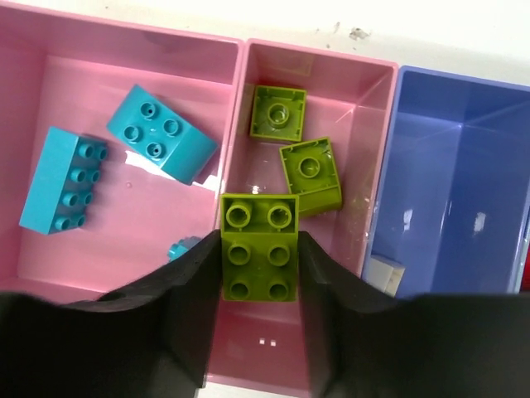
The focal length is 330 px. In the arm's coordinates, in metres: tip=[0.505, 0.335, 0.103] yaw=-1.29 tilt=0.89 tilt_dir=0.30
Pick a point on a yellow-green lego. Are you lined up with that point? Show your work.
Yellow-green lego: pixel (258, 223)
Going straight down, the gripper lands at: (259, 238)
Offset right in the picture ~ 0.001 m
Offset up in the picture ~ 0.007 m
Picture right, in the arm's axes = (cos(yaw), sin(yaw)) = (cos(-1.29), sin(-1.29)) = (0.277, -0.961)
Picture up, in the arm's axes = (-sin(yaw), cos(yaw)) = (0.961, 0.277)
Move = offset right * picture right + offset up * picture up = 0.001 * (0.277, -0.961) + 0.007 * (0.961, 0.277) = (0.007, 0.001) m
Goal = tip + move = (0.505, 0.335) + (0.007, 0.001) = (0.512, 0.336) m
Distance to move = sqrt(0.007**2 + 0.001**2) = 0.007 m
Lined up (within 0.02 m)? 0.007 < 0.02, so yes
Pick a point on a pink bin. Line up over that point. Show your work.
Pink bin: pixel (258, 354)
Going straight down, the gripper lands at: (259, 238)
Offset right in the picture ~ -0.002 m
Offset up in the picture ~ -0.069 m
Picture right, in the arm's axes = (cos(yaw), sin(yaw)) = (cos(-1.29), sin(-1.29)) = (0.277, -0.961)
Picture up, in the arm's axes = (-sin(yaw), cos(yaw)) = (0.961, 0.277)
Move = offset right * picture right + offset up * picture up = -0.002 * (0.277, -0.961) + (-0.069) * (0.961, 0.277) = (-0.067, -0.017) m
Goal = tip + move = (0.505, 0.335) + (-0.067, -0.017) = (0.438, 0.318) m
Distance to move = sqrt((-0.067)**2 + (-0.017)**2) = 0.069 m
Lined up before moving (within 0.02 m)? 0.069 >= 0.02, so no
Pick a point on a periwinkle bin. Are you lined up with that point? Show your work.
Periwinkle bin: pixel (451, 220)
Going straight down, the gripper lands at: (259, 238)
Offset right in the picture ~ 0.124 m
Offset up in the picture ~ 0.005 m
Picture right, in the arm's axes = (cos(yaw), sin(yaw)) = (cos(-1.29), sin(-1.29)) = (0.277, -0.961)
Picture up, in the arm's axes = (-sin(yaw), cos(yaw)) = (0.961, 0.277)
Move = offset right * picture right + offset up * picture up = 0.124 * (0.277, -0.961) + 0.005 * (0.961, 0.277) = (0.039, -0.118) m
Goal = tip + move = (0.505, 0.335) + (0.039, -0.118) = (0.544, 0.217) m
Distance to move = sqrt(0.039**2 + (-0.118)**2) = 0.124 m
Lined up (within 0.02 m)? 0.124 >= 0.02, so no
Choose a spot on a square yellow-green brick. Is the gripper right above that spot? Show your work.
Square yellow-green brick: pixel (278, 109)
Going straight down, the gripper lands at: (259, 238)
Offset right in the picture ~ 0.008 m
Offset up in the picture ~ 0.077 m
Picture right, in the arm's axes = (cos(yaw), sin(yaw)) = (cos(-1.29), sin(-1.29)) = (0.277, -0.961)
Picture up, in the arm's axes = (-sin(yaw), cos(yaw)) = (0.961, 0.277)
Move = offset right * picture right + offset up * picture up = 0.008 * (0.277, -0.961) + 0.077 * (0.961, 0.277) = (0.076, 0.014) m
Goal = tip + move = (0.505, 0.335) + (0.076, 0.014) = (0.581, 0.349) m
Distance to move = sqrt(0.076**2 + 0.014**2) = 0.077 m
Lined up (within 0.02 m)? 0.077 >= 0.02, so no
